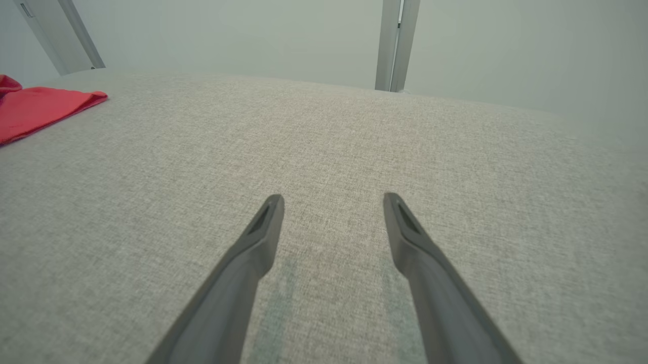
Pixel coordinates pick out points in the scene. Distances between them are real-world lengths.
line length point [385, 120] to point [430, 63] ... 39.9 cm.
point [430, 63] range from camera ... 52.7 cm.
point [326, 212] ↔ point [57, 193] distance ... 18.7 cm.
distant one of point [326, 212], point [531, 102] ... Point [531, 102].
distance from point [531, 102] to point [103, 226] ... 70.4 cm.
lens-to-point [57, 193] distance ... 16.4 cm.
